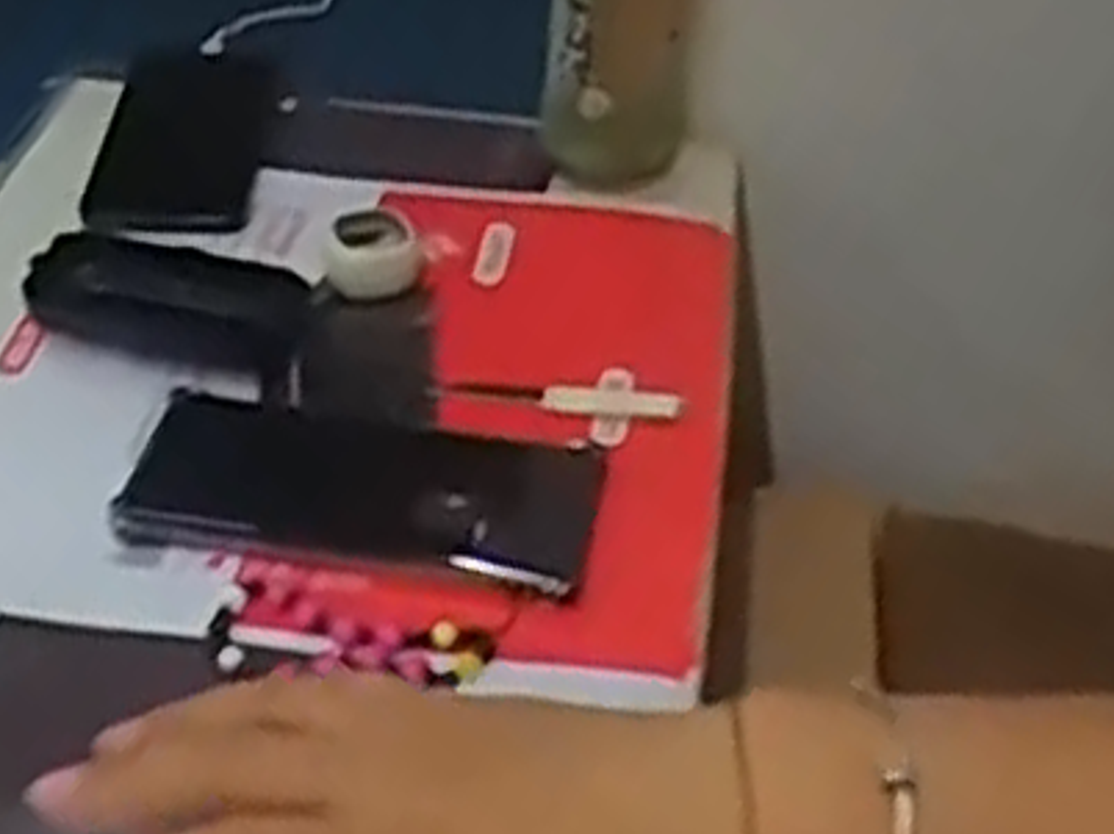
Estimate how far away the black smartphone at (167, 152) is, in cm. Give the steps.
Edges: (83, 223), (274, 63)
True size across the view ≈ 11.8 cm
Apparent size = √((274 - 83)² + (223 - 63)²) = 249 px
Focal length ≈ 1820 px
Distance = focal length · true size / apparent size = 1820 · 11.8 / 249 = 86.2 cm
